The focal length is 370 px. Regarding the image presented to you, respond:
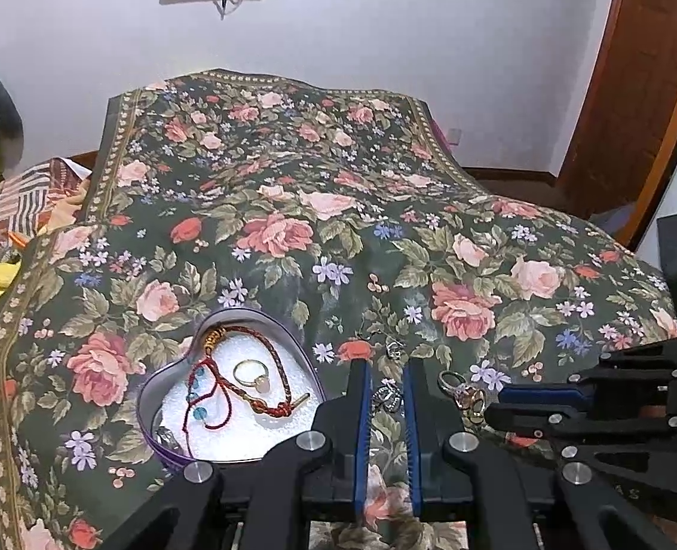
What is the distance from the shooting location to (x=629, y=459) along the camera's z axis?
9.8cm

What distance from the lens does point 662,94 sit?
3.630 feet

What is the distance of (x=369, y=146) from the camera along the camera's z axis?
2.360ft

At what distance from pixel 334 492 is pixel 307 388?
12.4 cm

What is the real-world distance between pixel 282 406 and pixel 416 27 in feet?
5.486

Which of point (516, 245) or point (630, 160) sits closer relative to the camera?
point (516, 245)

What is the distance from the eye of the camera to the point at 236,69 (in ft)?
4.208

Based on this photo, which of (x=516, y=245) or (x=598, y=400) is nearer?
(x=598, y=400)

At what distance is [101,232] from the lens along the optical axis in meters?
0.288

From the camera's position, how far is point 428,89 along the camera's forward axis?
1559 millimetres

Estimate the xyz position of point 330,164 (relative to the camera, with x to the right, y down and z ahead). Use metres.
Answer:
(-0.013, -0.155, 0.503)

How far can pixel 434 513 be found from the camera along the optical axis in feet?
0.208

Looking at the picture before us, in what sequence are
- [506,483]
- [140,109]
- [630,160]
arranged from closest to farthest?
[506,483] < [140,109] < [630,160]

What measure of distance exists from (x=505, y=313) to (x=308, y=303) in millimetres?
145

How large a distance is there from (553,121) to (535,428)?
231.0cm

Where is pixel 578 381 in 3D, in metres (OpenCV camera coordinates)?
(0.131, 0.059, 0.165)

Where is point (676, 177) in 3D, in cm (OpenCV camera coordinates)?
(113.7, -34.9, 82.4)

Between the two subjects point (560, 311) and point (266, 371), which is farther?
point (560, 311)

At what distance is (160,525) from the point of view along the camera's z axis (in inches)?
2.09

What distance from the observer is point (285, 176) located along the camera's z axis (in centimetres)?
44.1

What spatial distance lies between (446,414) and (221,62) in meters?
1.544

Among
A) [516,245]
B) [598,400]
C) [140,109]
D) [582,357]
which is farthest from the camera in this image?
[140,109]

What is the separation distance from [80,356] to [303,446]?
0.204 meters
